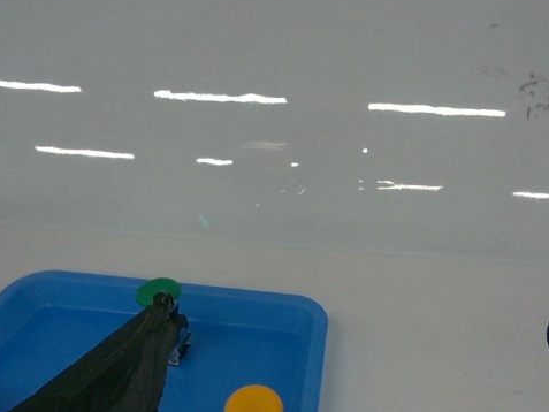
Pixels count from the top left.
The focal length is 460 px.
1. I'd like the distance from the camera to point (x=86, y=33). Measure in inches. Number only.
25
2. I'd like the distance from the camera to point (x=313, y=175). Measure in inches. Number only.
24
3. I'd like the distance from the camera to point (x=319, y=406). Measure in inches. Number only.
14
